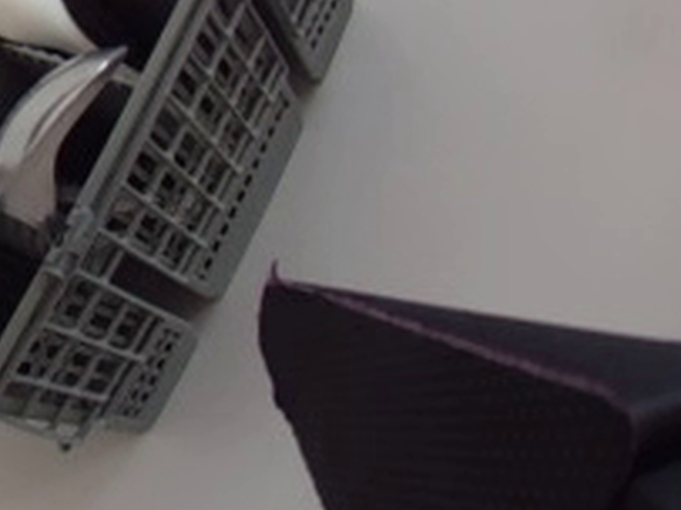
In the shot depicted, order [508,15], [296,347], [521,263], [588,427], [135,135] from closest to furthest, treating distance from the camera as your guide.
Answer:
1. [588,427]
2. [296,347]
3. [135,135]
4. [521,263]
5. [508,15]

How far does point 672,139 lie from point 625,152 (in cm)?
2.1

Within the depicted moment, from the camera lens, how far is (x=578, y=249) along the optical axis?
282 mm

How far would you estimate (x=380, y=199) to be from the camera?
305mm

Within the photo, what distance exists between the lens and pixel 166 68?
210 millimetres

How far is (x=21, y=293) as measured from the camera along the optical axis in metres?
0.28

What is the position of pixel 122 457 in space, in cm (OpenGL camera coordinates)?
(-8.3, -8.5, -29.8)

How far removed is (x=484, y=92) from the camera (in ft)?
1.01

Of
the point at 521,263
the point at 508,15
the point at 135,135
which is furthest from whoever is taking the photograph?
the point at 508,15

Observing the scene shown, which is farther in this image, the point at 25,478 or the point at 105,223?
the point at 25,478

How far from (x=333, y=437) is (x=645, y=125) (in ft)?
0.77

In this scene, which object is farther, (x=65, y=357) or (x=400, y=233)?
(x=400, y=233)

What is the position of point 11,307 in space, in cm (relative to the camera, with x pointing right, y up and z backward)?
(-12.9, -2.3, -28.3)

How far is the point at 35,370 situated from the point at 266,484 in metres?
0.11

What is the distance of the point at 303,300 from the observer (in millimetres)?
106

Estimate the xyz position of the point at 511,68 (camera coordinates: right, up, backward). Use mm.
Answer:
(74, 71, -306)

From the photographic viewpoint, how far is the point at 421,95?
312 millimetres

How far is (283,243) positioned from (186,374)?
6.5cm

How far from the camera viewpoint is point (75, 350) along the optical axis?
0.23 m

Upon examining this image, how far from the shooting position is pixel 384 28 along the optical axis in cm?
32.4

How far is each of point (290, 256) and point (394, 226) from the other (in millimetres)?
43

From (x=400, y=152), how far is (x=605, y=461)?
25.7cm

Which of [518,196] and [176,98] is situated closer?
[176,98]
